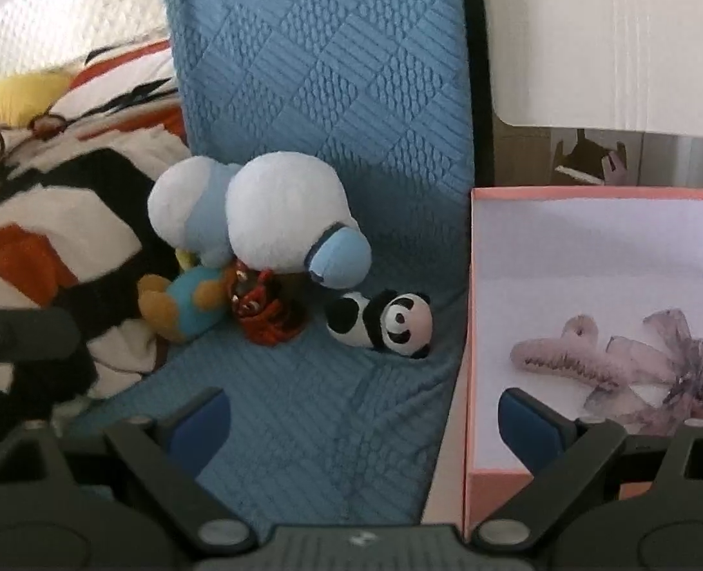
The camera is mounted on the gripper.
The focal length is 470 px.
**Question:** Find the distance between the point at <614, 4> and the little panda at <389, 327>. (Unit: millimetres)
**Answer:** About 390 millimetres, straight-line.

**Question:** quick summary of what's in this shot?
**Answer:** A gripper faces several soft toys on a blue textured cover, with a pink-edged box holding a bow hair clip on the right and a patterned blanket on the left.

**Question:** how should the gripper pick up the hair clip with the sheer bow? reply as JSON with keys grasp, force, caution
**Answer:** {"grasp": "close on the solid pink clip body", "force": "light", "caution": "avoid pulling or snagging the sheer bow"}

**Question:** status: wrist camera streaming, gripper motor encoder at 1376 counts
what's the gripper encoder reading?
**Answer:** 1376 counts

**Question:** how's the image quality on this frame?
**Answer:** a bit soft and grainy, but usable

